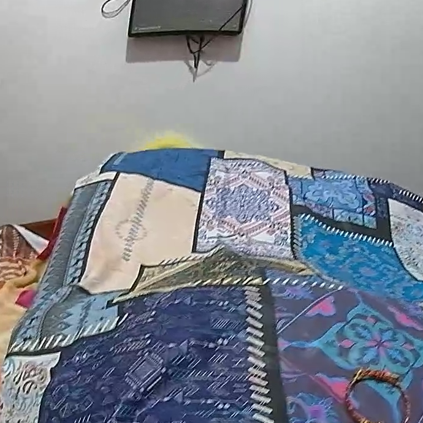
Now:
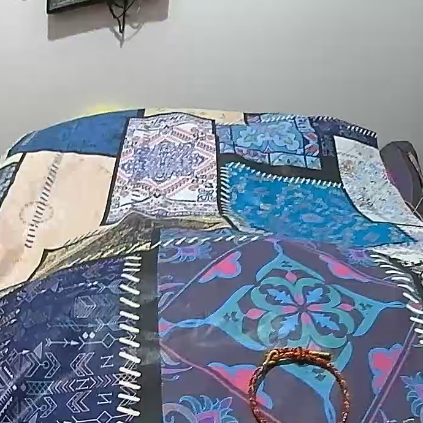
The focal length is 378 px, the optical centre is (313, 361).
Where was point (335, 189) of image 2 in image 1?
[387, 248]
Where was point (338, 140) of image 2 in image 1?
[391, 202]
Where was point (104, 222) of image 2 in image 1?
[195, 250]
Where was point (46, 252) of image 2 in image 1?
[143, 267]
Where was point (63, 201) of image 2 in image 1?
[155, 224]
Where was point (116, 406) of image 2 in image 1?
[250, 394]
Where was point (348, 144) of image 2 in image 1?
[399, 207]
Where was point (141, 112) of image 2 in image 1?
[221, 153]
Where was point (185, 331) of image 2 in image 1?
[298, 350]
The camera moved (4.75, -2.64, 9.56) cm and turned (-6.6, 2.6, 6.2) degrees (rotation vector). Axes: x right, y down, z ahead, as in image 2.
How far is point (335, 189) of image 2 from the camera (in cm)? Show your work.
Match in image 1: (387, 248)
Lens distortion: too large to triangulate
Estimated depth ≈ 60.9 cm
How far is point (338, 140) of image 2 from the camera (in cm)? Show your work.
Match in image 1: (391, 202)
Lens distortion: too large to triangulate
Estimated depth ≈ 64.9 cm
